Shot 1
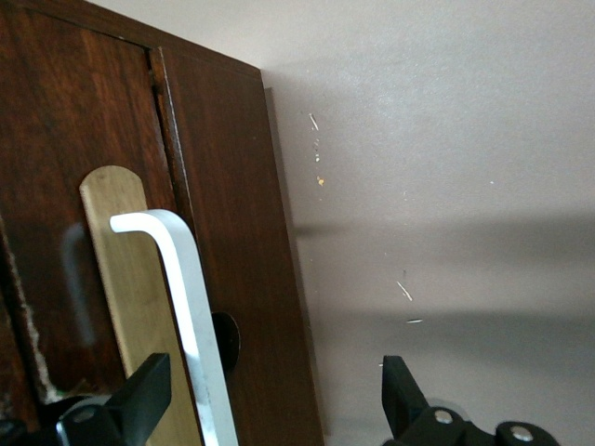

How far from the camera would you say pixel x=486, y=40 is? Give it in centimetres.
21.5

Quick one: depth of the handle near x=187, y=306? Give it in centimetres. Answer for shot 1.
14.4

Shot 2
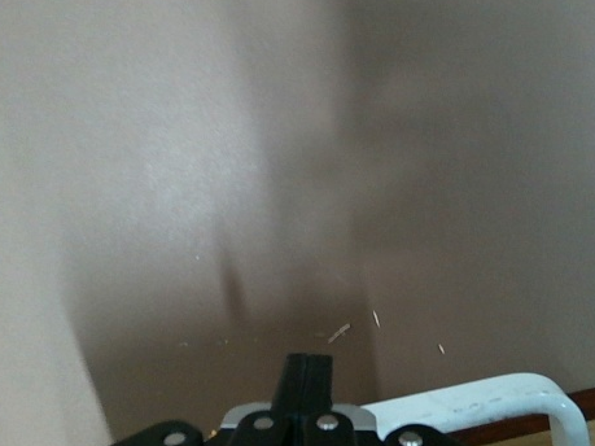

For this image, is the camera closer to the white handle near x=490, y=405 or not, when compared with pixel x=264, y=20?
Yes.

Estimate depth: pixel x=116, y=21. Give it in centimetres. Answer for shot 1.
17.1

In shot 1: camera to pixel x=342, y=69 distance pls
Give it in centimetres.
25.3

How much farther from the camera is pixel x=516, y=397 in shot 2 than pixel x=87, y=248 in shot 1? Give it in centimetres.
2.4

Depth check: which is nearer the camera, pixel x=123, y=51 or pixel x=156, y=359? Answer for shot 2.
pixel x=123, y=51

